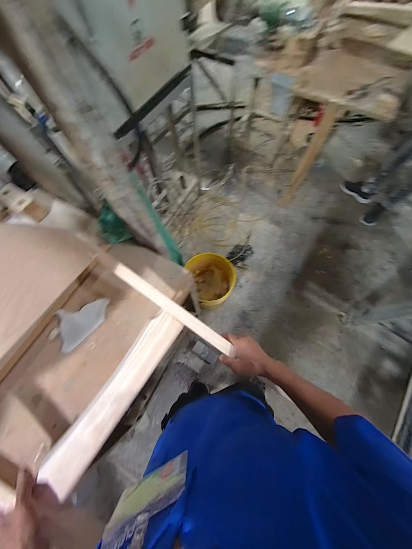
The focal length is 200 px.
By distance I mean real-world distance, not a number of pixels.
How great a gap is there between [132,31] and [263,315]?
1.569 m

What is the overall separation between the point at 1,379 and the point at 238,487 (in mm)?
732

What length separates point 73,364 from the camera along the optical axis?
1.963ft

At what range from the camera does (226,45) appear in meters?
1.429

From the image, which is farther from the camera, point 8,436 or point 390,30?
point 390,30

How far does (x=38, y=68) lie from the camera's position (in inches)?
10.32

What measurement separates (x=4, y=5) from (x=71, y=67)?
0.069m

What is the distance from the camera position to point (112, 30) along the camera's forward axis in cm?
67.9

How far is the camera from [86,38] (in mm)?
630

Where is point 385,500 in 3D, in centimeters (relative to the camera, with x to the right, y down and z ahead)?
(16.0, 20.2, 18.0)

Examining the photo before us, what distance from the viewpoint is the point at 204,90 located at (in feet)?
6.521

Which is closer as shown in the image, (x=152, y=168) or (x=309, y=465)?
(x=309, y=465)

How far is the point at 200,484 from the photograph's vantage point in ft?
0.752

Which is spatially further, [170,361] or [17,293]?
[170,361]

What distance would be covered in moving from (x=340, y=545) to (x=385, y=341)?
5.432ft

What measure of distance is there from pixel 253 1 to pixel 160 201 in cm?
136.2

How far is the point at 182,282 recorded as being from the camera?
27.72 inches

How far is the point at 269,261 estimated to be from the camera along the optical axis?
1.672 metres

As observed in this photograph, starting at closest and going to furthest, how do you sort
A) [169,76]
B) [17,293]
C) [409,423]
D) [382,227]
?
[17,293], [409,423], [169,76], [382,227]

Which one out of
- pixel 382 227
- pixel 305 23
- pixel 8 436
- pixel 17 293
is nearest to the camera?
pixel 17 293

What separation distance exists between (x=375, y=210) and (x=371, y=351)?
1.177 meters

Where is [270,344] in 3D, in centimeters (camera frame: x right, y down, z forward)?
(45.8, 49.7, 143.0)

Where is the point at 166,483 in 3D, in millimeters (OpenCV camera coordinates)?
(-50, 261, 251)
